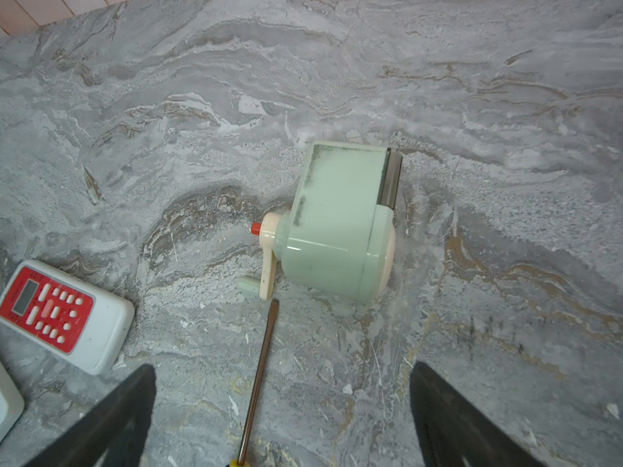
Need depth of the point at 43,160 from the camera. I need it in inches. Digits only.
10.6

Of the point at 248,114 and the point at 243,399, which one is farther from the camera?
point at 248,114

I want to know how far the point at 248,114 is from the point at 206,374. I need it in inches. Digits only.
8.7

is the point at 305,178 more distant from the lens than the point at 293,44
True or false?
False.

